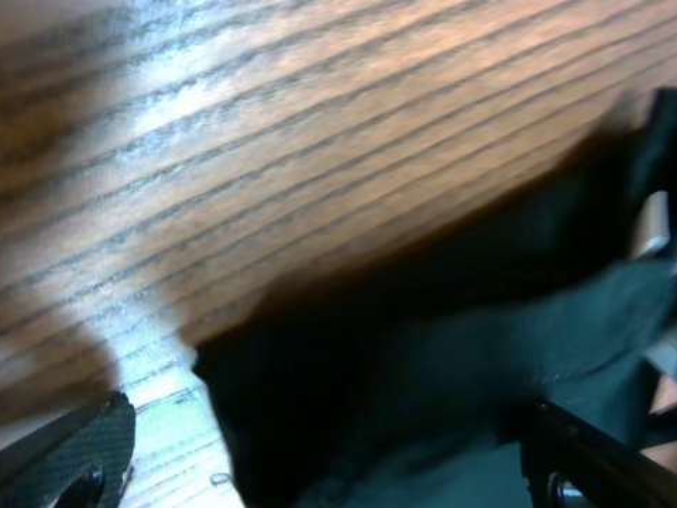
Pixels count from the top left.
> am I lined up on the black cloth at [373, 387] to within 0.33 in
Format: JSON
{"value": false}
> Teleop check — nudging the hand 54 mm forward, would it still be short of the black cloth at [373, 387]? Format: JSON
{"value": false}
